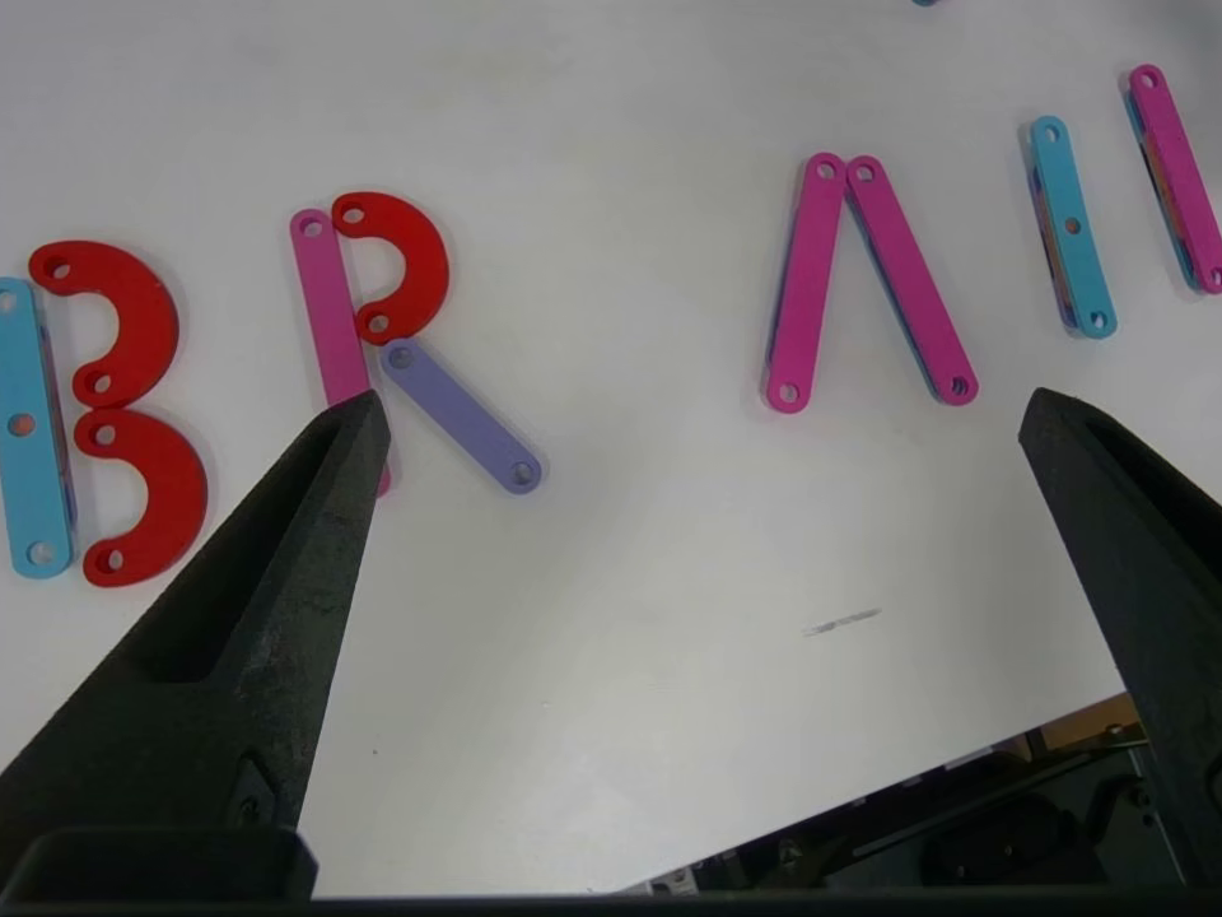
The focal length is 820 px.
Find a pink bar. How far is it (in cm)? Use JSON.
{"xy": [927, 320], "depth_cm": 39.3}
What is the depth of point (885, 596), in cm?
37.6
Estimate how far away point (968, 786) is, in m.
0.476
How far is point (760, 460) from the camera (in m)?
0.377
